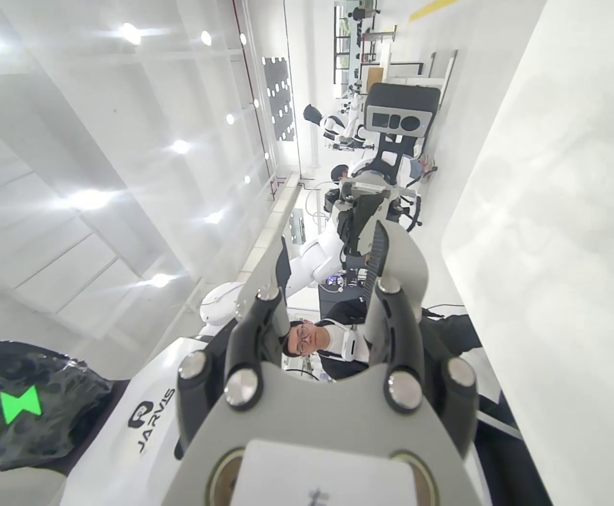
**Question:** Let me know how far beyond the point at x=488, y=38 the point at x=113, y=151 sits along the viewing direction. Measure in metres. Tell me briefly.
**Answer:** Around 1.56 m, I think.

**Question:** Looking at this photo, is the point at x=88, y=430 farther from the camera than the point at x=149, y=32? (yes/no)
**Answer:** no

**Question:** Checking: how far is the point at x=70, y=205 from my camera right now? Measure in metres. Answer in a sentence.
**Answer:** Its depth is about 2.84 m.

**Question:** Any idea how far the point at x=149, y=32 is from the point at x=70, y=205? Measure in metres. Tell me briefly.
**Answer:** ~2.90 m

